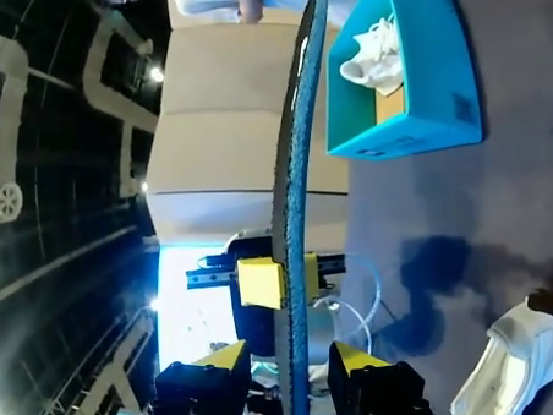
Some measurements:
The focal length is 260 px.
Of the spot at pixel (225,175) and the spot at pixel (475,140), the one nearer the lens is the spot at pixel (475,140).
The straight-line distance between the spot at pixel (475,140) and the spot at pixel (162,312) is 6.6 feet.
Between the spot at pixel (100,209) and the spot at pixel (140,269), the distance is 4.8 feet.
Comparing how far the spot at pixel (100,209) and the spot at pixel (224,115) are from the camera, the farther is the spot at pixel (100,209).
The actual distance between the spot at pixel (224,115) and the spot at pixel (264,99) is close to 1.1 feet.
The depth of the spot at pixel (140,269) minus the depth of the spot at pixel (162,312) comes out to 8.7 feet.
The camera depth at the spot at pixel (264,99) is 6.2 feet.
